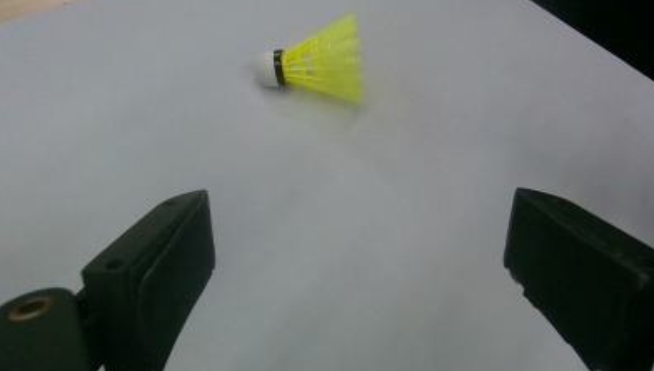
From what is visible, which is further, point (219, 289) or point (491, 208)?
point (491, 208)

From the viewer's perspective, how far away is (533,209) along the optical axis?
8.3 centimetres

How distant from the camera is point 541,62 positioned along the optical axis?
361mm

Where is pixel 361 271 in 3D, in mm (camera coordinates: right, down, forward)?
(21, 54, 227)

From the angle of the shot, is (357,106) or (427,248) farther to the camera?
(357,106)

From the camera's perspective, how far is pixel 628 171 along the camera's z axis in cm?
31.3

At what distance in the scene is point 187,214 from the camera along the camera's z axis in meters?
0.083

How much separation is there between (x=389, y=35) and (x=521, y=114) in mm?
139

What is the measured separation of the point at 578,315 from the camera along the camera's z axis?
0.231ft

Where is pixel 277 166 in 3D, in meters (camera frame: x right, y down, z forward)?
(-0.034, -0.013, 0.250)

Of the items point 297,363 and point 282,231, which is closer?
point 297,363

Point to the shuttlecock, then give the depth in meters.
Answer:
(321, 62), 0.257 meters

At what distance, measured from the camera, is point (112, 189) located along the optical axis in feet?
0.722

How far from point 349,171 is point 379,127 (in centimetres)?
4.9

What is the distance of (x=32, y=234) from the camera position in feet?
0.654

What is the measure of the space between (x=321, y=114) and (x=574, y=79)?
0.878 ft

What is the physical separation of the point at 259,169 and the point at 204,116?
0.058 metres

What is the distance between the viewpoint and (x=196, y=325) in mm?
195
